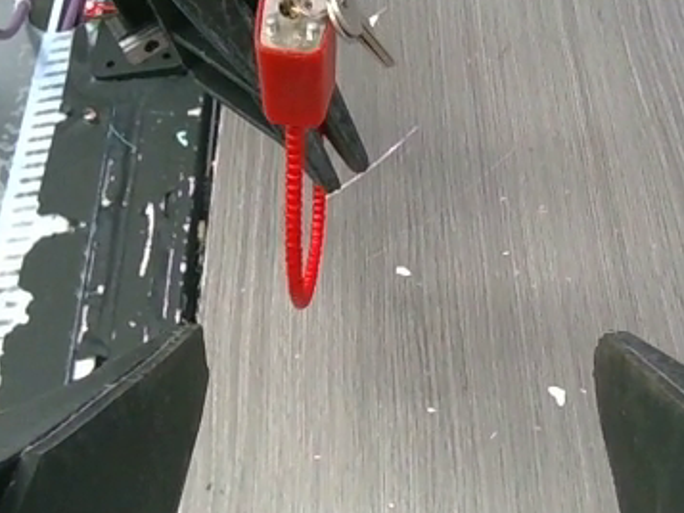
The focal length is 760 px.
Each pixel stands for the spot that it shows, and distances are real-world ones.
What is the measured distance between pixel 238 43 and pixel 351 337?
199 millimetres

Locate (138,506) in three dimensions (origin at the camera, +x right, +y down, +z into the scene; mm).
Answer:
(-31, 38, 118)

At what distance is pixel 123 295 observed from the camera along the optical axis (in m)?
0.445

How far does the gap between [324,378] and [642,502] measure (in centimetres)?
28.5

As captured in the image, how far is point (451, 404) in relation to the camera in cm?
37.2

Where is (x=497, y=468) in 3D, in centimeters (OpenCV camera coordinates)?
(7.4, 10.1, 35.3)

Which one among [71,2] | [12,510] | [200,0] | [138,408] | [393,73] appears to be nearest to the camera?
[12,510]

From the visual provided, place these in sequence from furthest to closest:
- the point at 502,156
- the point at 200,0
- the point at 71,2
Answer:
the point at 71,2 > the point at 502,156 > the point at 200,0

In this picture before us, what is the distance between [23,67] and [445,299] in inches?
13.95

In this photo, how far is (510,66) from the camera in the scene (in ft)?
1.513

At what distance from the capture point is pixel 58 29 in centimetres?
56.3

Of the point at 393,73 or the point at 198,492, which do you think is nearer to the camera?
the point at 198,492

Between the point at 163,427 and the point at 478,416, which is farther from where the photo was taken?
the point at 478,416

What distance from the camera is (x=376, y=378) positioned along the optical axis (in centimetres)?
38.8

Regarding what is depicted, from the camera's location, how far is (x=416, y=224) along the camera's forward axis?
1.391 ft

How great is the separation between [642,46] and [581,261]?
0.504 feet

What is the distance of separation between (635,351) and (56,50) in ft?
1.711

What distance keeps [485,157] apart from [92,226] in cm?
24.0

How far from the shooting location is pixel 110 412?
106 millimetres

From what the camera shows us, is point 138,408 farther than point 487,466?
No

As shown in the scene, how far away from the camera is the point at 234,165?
18.58 inches

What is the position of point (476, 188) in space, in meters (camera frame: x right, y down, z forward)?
(0.077, -0.039, 0.426)

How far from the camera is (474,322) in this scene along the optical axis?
0.390 metres
